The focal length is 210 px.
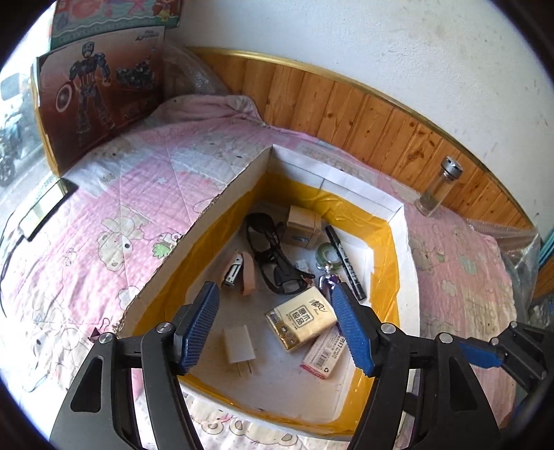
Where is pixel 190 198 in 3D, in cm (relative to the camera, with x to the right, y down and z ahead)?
(-14.9, -5.6, 36.0)

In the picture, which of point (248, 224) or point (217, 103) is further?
point (217, 103)

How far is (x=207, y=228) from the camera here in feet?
0.69

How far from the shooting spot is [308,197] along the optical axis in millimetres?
336

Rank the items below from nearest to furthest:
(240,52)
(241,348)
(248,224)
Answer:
1. (241,348)
2. (248,224)
3. (240,52)

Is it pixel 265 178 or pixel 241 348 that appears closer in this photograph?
pixel 241 348

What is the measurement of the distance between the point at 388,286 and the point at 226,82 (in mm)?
712

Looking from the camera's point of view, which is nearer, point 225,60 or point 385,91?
point 385,91

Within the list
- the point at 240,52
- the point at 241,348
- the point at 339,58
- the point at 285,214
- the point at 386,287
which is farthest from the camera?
the point at 240,52

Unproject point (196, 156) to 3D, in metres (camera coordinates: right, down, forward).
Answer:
(-0.178, -0.167, 0.447)

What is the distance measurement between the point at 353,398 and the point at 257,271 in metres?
0.21

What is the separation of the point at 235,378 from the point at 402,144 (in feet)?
2.29

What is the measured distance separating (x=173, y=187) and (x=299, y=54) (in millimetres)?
502

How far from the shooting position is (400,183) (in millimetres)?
597

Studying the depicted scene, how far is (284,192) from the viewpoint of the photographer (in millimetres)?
347

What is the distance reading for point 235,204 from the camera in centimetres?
25.6

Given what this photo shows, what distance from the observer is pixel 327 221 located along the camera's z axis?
356 mm

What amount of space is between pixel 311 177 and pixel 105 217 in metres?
0.36

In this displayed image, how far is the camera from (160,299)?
15.8cm

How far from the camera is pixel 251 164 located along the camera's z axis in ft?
0.83

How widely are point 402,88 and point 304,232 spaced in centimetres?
52.4

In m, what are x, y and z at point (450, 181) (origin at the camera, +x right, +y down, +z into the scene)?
(0.481, -0.131, 0.425)

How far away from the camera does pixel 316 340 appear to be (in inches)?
9.15
